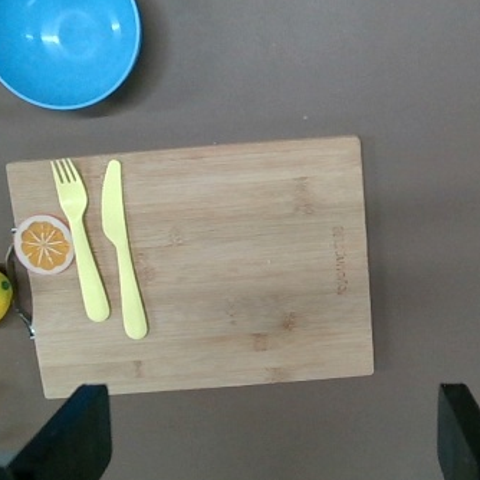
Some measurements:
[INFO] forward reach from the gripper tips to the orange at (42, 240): 35.7 cm.
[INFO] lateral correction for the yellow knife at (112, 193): Left.
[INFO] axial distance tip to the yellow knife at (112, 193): 35.7 cm.
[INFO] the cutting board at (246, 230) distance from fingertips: 36.5 cm.
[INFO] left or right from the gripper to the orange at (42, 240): Left.
